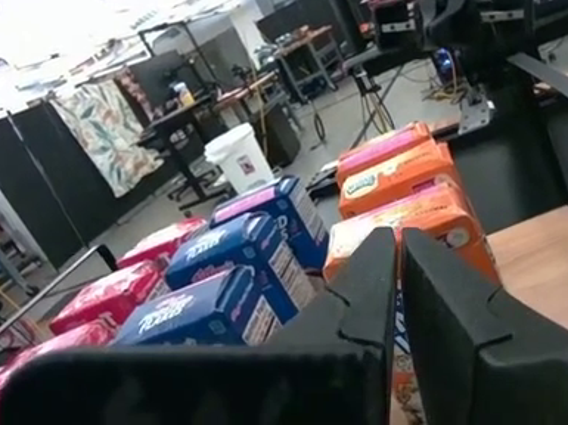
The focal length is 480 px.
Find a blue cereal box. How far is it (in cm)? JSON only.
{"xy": [247, 242], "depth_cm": 30.9}
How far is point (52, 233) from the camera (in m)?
4.88
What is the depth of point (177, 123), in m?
4.50
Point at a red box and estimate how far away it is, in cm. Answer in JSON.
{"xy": [158, 247], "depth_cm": 39.6}
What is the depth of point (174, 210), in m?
4.88
